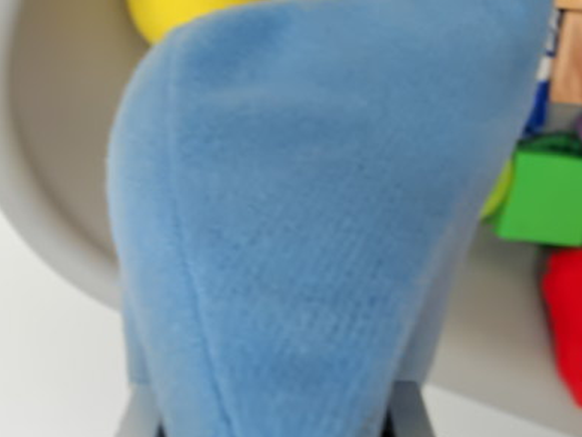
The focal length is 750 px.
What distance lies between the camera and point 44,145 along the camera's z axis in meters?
0.300

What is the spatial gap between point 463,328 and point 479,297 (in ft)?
0.077

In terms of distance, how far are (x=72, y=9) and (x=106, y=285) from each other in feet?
0.376

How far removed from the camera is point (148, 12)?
33.3 cm

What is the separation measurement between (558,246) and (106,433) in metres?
0.285

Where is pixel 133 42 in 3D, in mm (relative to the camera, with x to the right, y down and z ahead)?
(-74, -83, 357)

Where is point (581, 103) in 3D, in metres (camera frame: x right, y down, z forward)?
(0.143, -0.057, 0.371)

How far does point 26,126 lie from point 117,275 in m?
0.068

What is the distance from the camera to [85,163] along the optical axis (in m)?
0.317

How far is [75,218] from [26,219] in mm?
19

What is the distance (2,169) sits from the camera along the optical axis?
0.938 ft

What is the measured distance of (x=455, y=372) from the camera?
1.209 feet

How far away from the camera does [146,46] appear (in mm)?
365

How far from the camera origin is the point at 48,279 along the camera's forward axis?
429 mm

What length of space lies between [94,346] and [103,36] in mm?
189

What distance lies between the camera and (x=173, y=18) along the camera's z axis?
32.7 centimetres

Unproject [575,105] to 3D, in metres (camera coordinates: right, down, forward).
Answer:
(0.149, -0.060, 0.395)

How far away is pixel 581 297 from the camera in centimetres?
37.6
